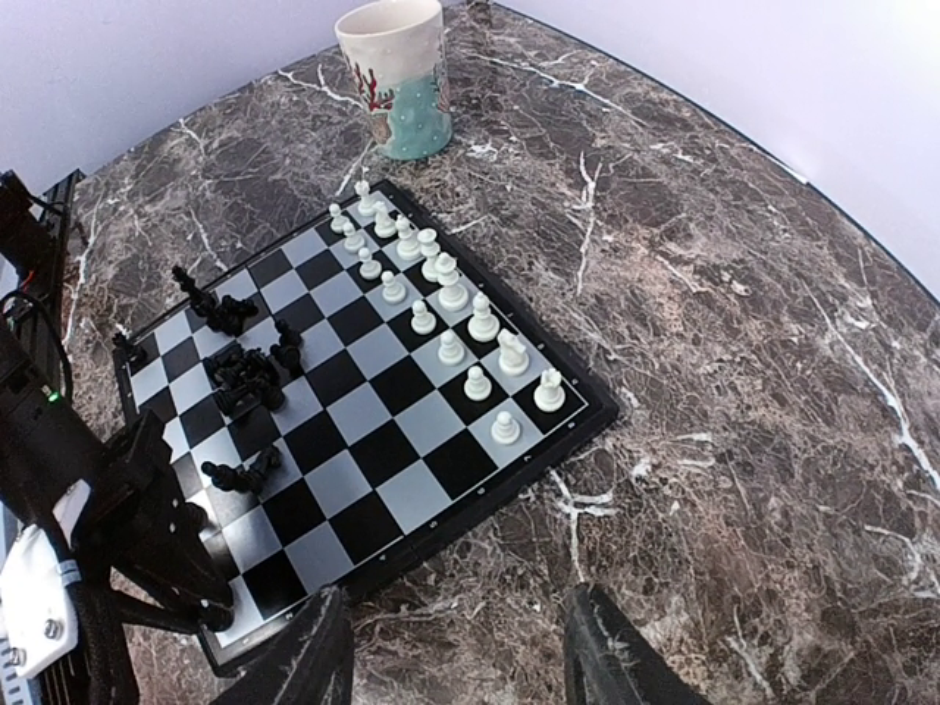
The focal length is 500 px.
(1) would 40 centimeters of forward travel leave the gripper short of the board at column 385, row 467
Yes or no?
Solution: No.
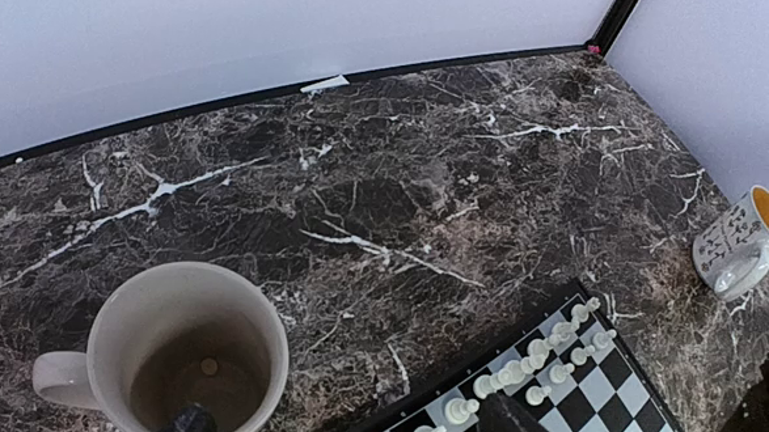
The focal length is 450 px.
(2) would 30 centimeters of forward travel leave the gripper short of the grey mug at column 186, row 350
Yes or no?
Solution: No.
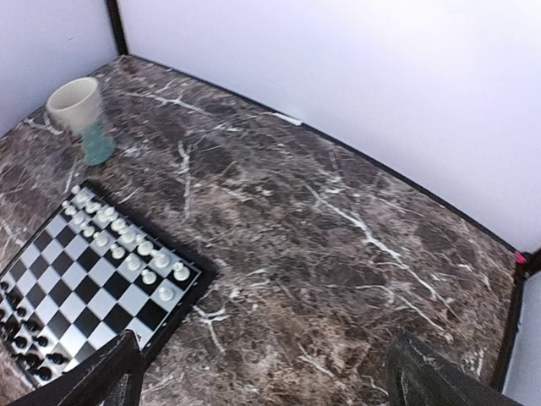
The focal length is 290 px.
(3) would 30 centimeters of forward travel leave the gripper short of the board at column 182, row 299
Yes or no?
Solution: No.
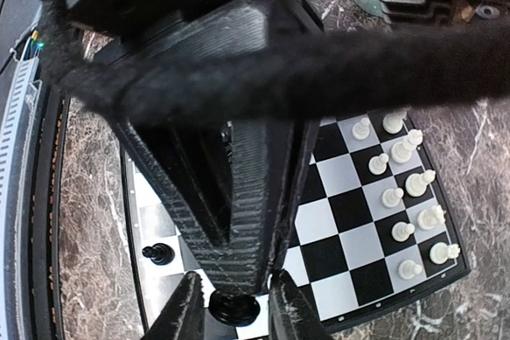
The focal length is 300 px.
(4) would 6.1 centimeters of forward travel leave the gripper short of the black pawn at column 157, row 253
Yes or no?
Solution: Yes.
